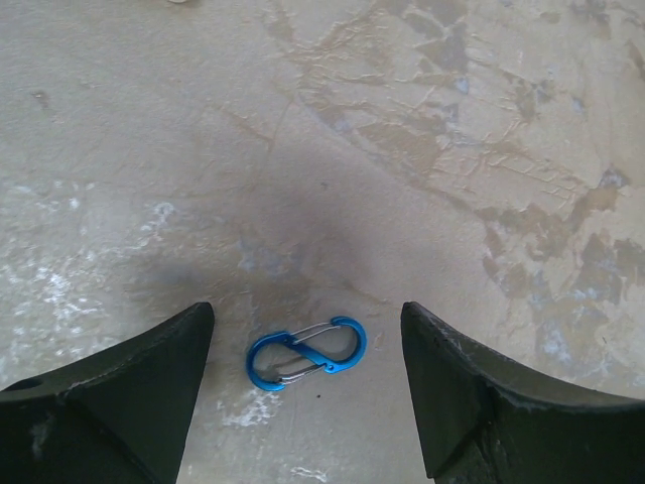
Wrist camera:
[request] What's the camera's distance to the blue S-shaped clip at pixel (285, 338)?
[reply] About 161 mm.
[request] Relative to the gripper, how far over to the left or right is the blue S-shaped clip at pixel (285, 338)?
[reply] 9 mm left, more or less.
